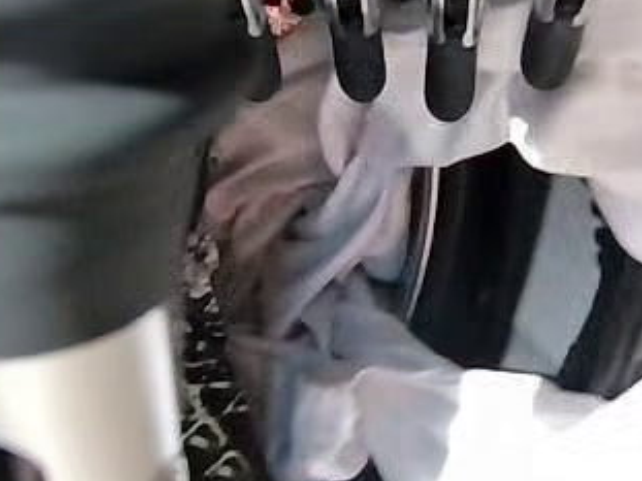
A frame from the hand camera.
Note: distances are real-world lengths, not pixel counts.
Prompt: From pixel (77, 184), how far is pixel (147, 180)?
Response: 0.7 cm

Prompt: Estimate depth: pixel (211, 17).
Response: 6.4 cm

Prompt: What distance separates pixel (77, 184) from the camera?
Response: 6.6 cm

